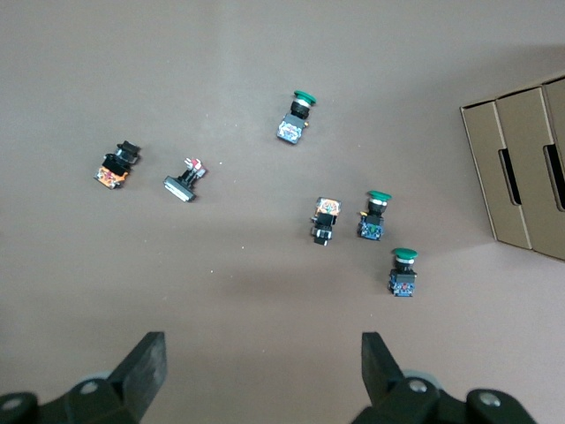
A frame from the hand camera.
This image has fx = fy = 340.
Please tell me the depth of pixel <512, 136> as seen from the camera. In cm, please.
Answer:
46.8
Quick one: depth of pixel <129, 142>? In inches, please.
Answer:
21.4
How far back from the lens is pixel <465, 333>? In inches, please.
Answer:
24.0
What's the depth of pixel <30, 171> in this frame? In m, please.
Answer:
0.543
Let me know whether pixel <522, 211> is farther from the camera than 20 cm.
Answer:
Yes.
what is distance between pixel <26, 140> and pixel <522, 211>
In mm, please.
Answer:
770
